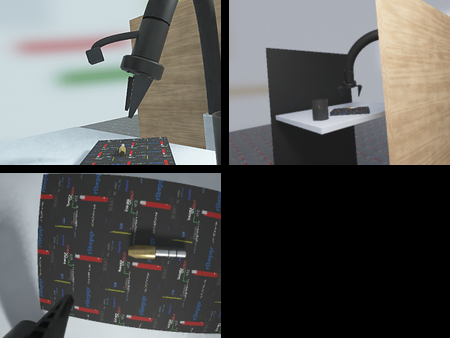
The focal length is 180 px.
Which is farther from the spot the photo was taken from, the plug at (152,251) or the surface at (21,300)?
The surface at (21,300).
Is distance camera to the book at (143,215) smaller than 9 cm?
No.
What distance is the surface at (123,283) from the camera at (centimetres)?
19 cm.
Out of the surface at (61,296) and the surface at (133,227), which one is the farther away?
The surface at (61,296).
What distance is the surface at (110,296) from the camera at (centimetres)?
19 cm.
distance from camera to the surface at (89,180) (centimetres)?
17 cm.
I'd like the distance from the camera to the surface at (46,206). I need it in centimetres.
19 cm.
